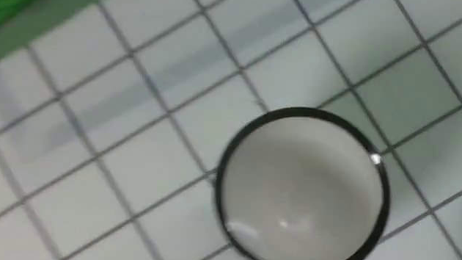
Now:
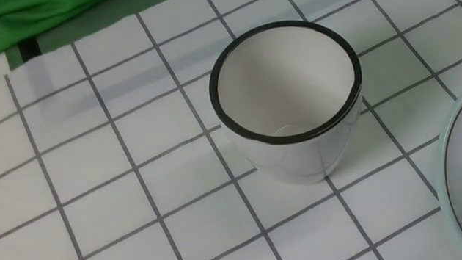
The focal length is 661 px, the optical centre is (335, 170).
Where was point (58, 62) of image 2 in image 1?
[17, 73]
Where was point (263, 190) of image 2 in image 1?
hidden
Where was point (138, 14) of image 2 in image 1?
[100, 3]
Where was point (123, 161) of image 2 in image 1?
[118, 210]
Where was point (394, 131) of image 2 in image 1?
[418, 180]
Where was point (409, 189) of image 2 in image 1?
[435, 253]
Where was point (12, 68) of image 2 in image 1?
out of view
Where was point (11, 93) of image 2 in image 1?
out of view
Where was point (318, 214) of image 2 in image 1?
out of view
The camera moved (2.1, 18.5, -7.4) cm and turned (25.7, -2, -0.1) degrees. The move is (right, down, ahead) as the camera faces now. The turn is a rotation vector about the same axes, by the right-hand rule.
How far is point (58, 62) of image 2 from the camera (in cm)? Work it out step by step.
Same point in image 1: (17, 73)
Lens distortion: small
With the camera's turn undone = (17, 73) rotated by (-25.7, 2, 0.1) degrees = (34, 375)
Parallax in y = 375 − 62 = 313 px
Pixels from centre = 375 − 170 = 205 px
Depth = (focal length × move down − pixels from centre × move ahead) ÷ parallax = (661 × 18.5 − 205 × (-7.4)) ÷ 313 = (12228.5 − (-1517)) ÷ 313 = 13745.5 ÷ 313 = 43.9 cm
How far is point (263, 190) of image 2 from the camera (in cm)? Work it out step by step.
Same point in image 1: hidden, so can't triangulate
Estimated depth ≈ 38.5 cm
